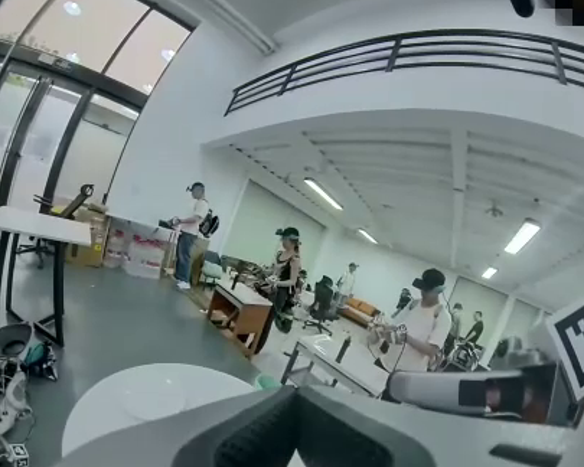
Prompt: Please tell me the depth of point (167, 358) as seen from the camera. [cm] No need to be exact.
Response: 137cm

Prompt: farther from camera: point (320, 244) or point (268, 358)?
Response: point (320, 244)

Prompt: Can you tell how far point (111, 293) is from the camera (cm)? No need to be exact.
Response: 195cm

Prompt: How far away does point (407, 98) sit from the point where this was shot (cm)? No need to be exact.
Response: 153cm

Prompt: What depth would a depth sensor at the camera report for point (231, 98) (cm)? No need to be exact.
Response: 407cm

